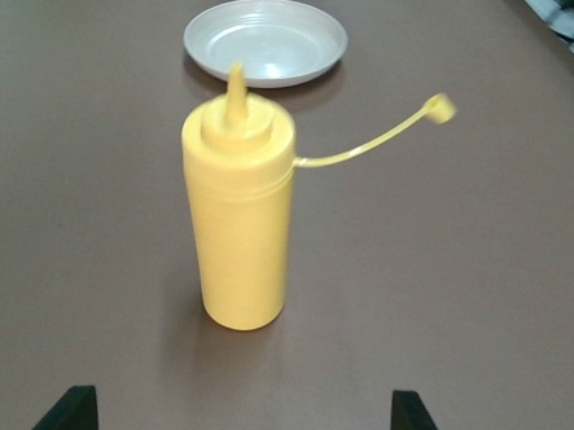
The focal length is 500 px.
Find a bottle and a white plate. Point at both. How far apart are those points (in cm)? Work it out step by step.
Bottle: pixel (240, 135), depth ~ 25.6 cm
White plate: pixel (288, 42), depth ~ 64.4 cm
Gap in the image plane ~ 18.7 cm
Depth gap = 64.4 - 25.6 = 38.8 cm
Distance = sqrt(gap in the image plane**2 + depth gap**2) = sqrt(18.7**2 + 38.8**2) = 43.1 cm
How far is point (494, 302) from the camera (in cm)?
39.3
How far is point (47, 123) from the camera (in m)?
0.529
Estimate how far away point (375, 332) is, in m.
0.374
